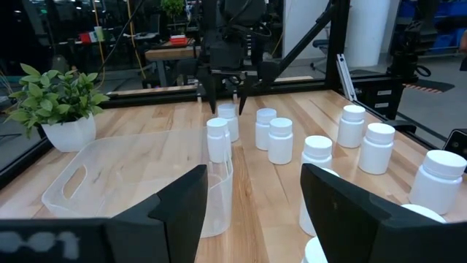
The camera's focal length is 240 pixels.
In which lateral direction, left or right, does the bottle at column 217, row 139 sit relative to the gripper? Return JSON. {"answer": "left"}
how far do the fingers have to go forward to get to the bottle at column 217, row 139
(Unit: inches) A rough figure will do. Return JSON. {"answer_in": 10}
